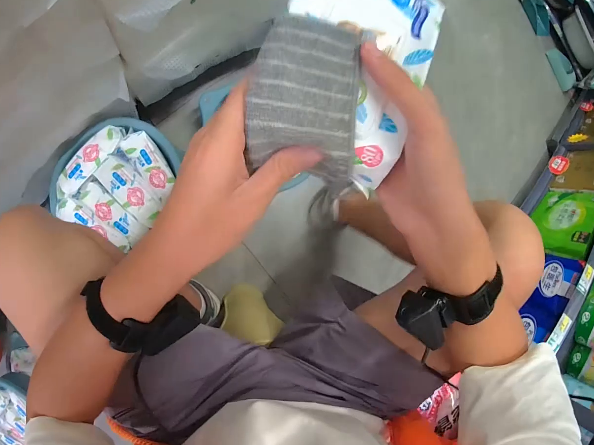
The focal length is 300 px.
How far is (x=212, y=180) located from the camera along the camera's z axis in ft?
0.617

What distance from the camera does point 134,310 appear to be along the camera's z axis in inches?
7.82

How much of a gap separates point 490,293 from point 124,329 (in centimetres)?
30.4

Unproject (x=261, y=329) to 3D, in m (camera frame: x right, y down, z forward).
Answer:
(-0.071, 0.211, 0.570)

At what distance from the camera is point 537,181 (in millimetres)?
978

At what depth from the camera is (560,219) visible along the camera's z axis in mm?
766

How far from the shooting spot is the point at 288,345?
47.4cm

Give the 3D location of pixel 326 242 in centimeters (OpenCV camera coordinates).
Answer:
(7.5, 5.0, 76.8)

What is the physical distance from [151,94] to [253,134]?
0.445 meters

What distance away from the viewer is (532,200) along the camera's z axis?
94.1 cm

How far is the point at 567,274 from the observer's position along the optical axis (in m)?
0.604

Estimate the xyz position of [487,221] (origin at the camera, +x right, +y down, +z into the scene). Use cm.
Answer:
(22.4, -0.5, 30.5)

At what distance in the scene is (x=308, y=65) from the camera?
0.174 meters

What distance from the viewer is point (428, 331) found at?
9.24 inches

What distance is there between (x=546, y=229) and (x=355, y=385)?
0.894m
